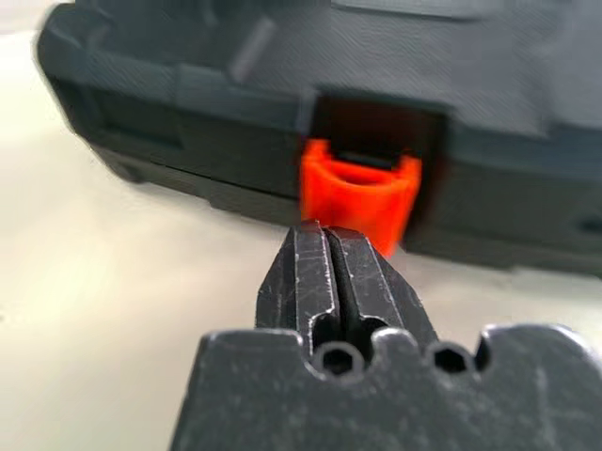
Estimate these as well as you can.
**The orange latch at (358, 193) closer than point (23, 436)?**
Yes

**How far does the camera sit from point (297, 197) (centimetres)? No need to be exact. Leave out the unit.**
12

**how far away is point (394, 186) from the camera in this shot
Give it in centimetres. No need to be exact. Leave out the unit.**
9

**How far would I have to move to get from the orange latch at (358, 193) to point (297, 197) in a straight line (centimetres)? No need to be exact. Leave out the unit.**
3

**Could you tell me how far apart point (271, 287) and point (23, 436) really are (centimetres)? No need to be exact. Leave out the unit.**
10

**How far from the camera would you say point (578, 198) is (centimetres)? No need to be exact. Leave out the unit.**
9

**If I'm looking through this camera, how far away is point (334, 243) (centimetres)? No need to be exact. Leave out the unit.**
9

